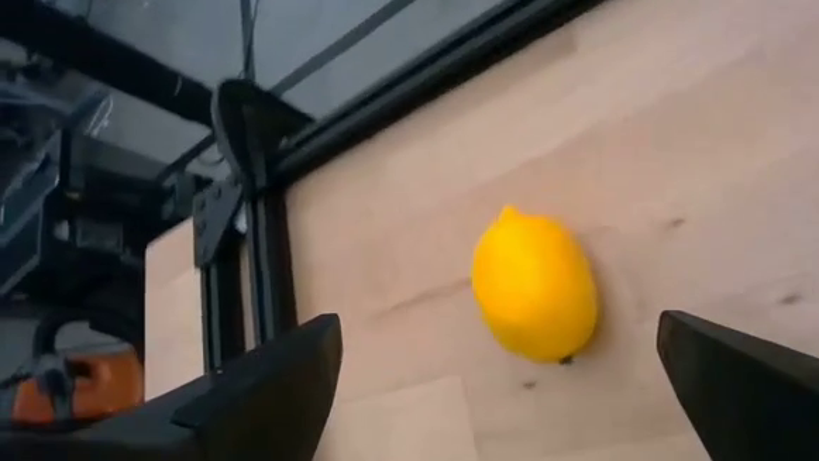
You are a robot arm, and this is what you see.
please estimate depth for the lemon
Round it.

Estimated at 0.18 m.

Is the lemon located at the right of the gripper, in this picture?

yep

